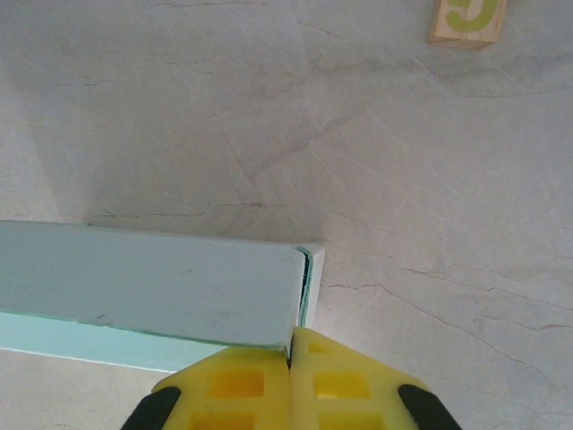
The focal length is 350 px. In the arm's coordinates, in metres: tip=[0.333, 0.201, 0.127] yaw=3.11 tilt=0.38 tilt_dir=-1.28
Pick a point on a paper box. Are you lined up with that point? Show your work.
Paper box: at (152, 283)
Going straight down, the gripper lands at: (311, 255)
Error right in the image ≈ -0.034 m
Error up in the image ≈ 0.018 m, after correcting for the viewing angle (in raw pixels, the point is below the landing spot)
Image right, in the arm's axes = (cos(yaw), sin(yaw)) = (cos(3.11), sin(3.11)) = (-1.000, 0.032)
Image up, in the arm's axes = (-sin(yaw), cos(yaw)) = (-0.032, -1.000)
Move = error right × image right + error up × image up = -0.034 × (-1.000, 0.032) + 0.018 × (-0.032, -1.000) = (0.033, -0.019) m
Target = tip + move = (0.333, 0.201) + (0.033, -0.019) = (0.366, 0.182) m
Length of the move = √(0.033² + (-0.019)²) = 0.038 m
Lined up (within 0.02 m)? 0.038 ≥ 0.02, so no
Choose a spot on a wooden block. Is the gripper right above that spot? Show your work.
Wooden block: at (467, 21)
Going straight down, the gripper lands at: (311, 255)
Error right in the image ≈ 0.076 m
Error up in the image ≈ 0.117 m
Image right, in the arm's axes = (cos(yaw), sin(yaw)) = (cos(3.11), sin(3.11)) = (-1.000, 0.032)
Image up, in the arm's axes = (-sin(yaw), cos(yaw)) = (-0.032, -1.000)
Move = error right × image right + error up × image up = 0.076 × (-1.000, 0.032) + 0.117 × (-0.032, -1.000) = (-0.080, -0.115) m
Target = tip + move = (0.333, 0.201) + (-0.080, -0.115) = (0.253, 0.086) m
Length of the move = √((-0.080)² + (-0.115)²) = 0.140 m
Lined up (within 0.02 m)? 0.140 ≥ 0.02, so no
